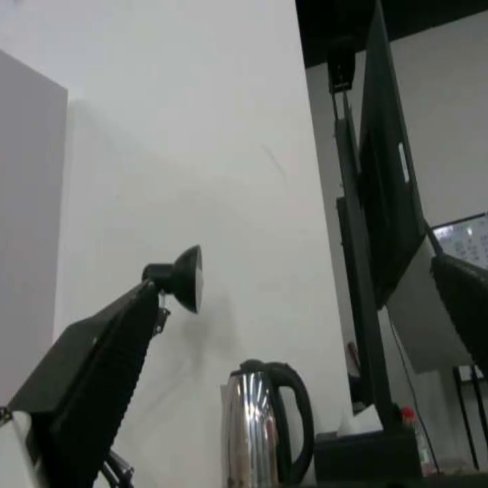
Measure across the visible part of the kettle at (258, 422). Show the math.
Physical size ≈ 20.2 cm
Opposite edges: (221, 422), (312, 422)
Size in pixels = 312 - 221 = 91 px
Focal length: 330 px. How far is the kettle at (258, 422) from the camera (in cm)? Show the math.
Distance from the camera = focal length × physical size / size in pixels = 330 × 20.2 / 91 = 73.3 cm
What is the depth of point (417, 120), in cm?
268.7
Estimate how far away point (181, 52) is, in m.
1.047
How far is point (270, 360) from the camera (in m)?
0.866
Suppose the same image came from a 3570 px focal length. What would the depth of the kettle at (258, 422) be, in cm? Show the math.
Distance from the camera = focal length × physical size / size in pixels = 3570 × 20.2 / 91 = 792.5 cm
